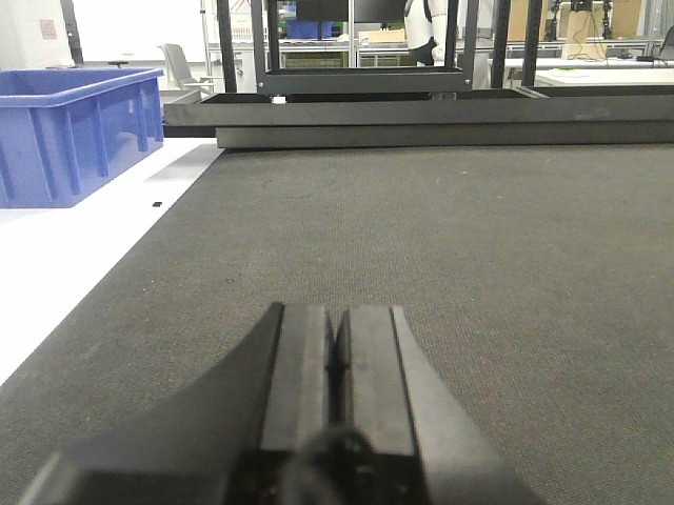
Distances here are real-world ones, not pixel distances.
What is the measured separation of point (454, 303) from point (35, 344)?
1.103ft

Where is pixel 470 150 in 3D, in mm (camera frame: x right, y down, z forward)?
(253, -137, 907)

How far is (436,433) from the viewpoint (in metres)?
0.075

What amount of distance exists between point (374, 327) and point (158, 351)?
302 mm

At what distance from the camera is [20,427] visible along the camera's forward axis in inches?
11.91

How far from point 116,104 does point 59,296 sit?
505 mm

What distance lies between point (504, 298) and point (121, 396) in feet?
0.964

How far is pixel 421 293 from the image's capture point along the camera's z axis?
43.7 centimetres

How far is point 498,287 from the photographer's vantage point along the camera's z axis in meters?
0.441

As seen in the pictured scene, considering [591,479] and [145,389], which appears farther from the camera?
[145,389]

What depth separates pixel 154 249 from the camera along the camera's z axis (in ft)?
1.806

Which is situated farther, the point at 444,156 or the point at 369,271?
the point at 444,156

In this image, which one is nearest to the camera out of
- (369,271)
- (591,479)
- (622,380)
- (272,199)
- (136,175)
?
(591,479)

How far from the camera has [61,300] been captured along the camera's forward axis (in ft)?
1.643

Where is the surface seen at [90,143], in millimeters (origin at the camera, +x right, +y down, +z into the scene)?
(-372, -136, 830)

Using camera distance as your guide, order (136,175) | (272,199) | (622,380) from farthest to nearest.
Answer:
(136,175) > (272,199) > (622,380)

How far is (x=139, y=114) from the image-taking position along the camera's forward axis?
1.021 m

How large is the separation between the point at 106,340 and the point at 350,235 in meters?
0.272

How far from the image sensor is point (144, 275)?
1.615ft

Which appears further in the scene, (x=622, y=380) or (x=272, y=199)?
(x=272, y=199)

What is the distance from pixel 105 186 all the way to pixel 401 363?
889 mm

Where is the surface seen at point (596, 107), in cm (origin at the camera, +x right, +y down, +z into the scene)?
(47.0, -21.1, 90.8)

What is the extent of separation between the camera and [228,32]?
1881 mm
